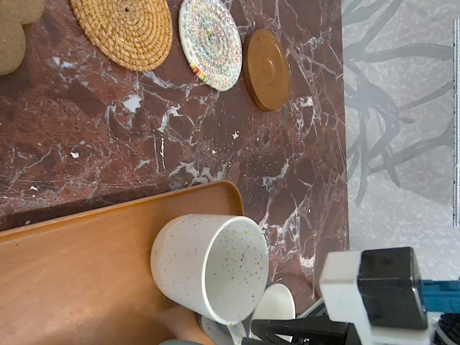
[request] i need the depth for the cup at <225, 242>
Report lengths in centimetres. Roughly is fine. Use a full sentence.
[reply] The cup at <225, 242> appears at a camera distance of 29 cm.
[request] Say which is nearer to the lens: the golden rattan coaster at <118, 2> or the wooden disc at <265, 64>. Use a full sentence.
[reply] Of the golden rattan coaster at <118, 2> and the wooden disc at <265, 64>, the shallower in depth is the golden rattan coaster.
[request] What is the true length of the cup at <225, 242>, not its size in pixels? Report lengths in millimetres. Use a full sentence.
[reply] Taking its longest dimension, the cup at <225, 242> measures about 115 mm.
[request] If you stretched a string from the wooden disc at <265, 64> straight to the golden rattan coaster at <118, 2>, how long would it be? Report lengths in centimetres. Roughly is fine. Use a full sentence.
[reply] A straight line from the wooden disc at <265, 64> to the golden rattan coaster at <118, 2> would be 23 cm long.
